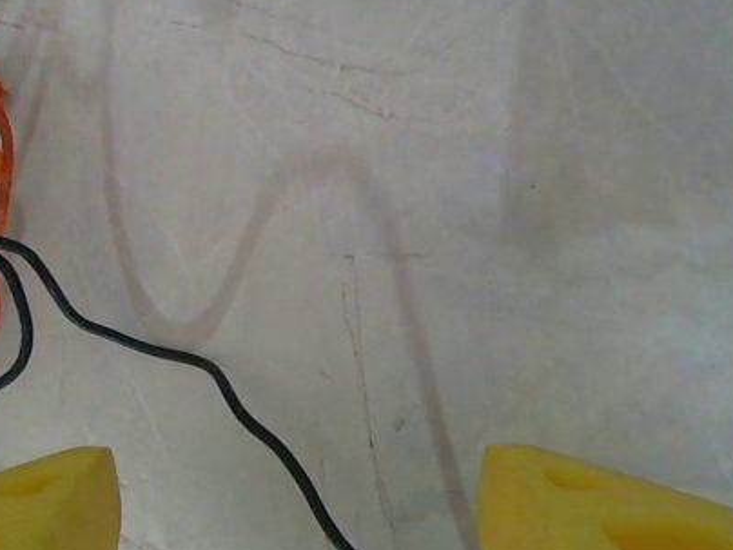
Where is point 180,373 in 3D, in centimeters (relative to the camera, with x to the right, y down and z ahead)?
(-3.2, 1.7, 12.0)

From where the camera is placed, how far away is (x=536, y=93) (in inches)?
4.36

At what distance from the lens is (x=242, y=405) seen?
11.9 centimetres

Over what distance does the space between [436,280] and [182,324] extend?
0.043 metres

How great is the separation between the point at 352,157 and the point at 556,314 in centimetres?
3.9

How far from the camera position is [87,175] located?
0.123 meters

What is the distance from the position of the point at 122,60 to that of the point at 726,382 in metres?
0.109

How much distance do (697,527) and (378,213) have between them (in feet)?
0.198

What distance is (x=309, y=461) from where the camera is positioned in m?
0.117

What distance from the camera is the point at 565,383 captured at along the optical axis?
4.37 inches

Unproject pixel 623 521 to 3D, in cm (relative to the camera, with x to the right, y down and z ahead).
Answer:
(2.5, 2.4, 7.6)

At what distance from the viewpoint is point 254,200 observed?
0.386ft

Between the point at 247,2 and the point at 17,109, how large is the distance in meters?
0.048

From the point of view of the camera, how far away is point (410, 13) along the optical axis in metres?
0.113

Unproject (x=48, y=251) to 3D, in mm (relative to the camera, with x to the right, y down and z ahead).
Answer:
(-58, -4, 124)

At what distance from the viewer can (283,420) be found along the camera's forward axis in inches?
4.64

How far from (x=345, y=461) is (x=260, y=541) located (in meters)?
0.020

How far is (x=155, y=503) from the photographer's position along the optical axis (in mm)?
121
